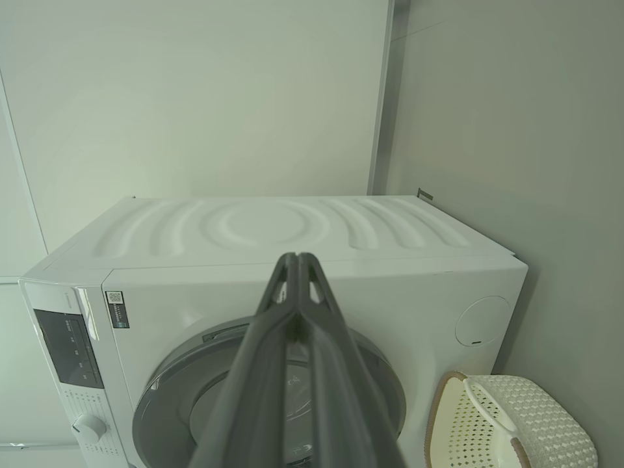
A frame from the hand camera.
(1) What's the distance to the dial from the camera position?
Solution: 505 mm
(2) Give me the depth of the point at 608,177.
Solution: 483 mm
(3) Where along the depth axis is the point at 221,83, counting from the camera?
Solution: 975 mm
